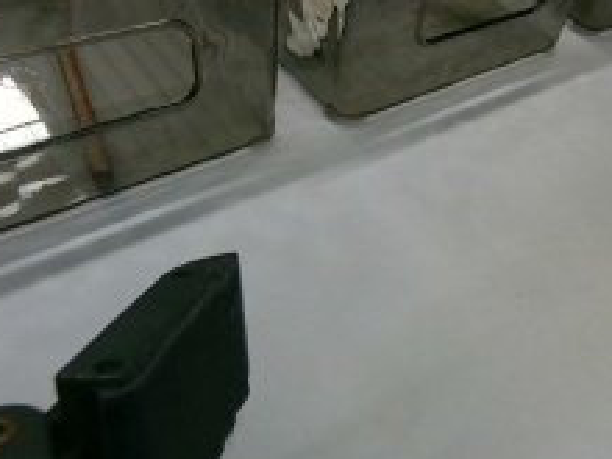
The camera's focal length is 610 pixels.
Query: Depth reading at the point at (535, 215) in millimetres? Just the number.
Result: 234
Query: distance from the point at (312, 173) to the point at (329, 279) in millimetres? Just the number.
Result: 52
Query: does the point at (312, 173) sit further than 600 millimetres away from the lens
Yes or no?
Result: No.
